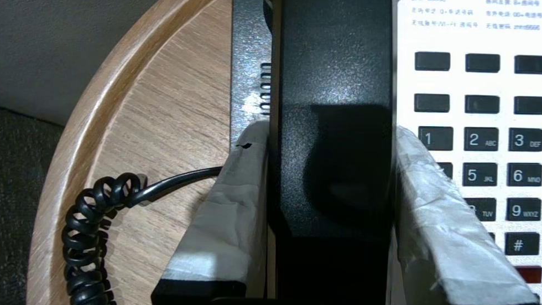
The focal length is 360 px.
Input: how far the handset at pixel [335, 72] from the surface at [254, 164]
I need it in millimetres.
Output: around 32 millimetres
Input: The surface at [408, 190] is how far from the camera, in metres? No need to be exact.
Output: around 0.08 metres
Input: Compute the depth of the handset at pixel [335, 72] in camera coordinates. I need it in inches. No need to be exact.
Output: around 4 inches
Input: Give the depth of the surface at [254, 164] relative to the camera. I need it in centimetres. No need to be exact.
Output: around 9 centimetres
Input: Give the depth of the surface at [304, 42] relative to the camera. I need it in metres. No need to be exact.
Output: around 0.09 metres
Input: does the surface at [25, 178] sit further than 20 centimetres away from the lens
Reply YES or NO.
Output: YES
